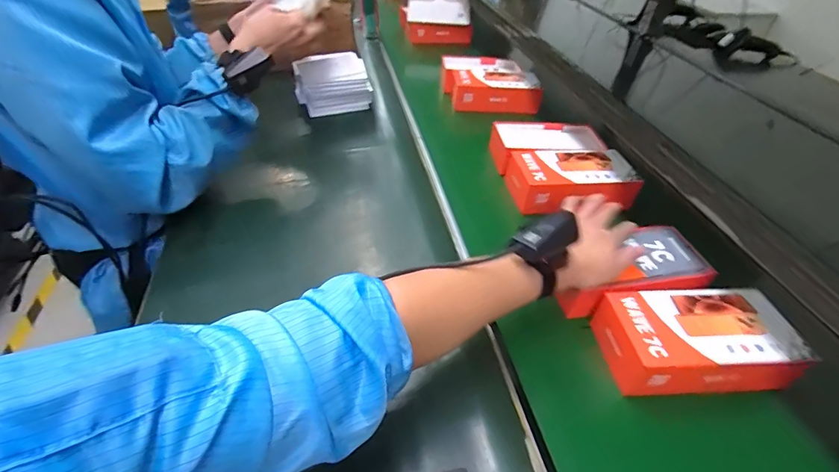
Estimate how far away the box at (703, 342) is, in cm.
44.8
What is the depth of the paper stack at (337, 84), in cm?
85.0
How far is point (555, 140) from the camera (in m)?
0.697
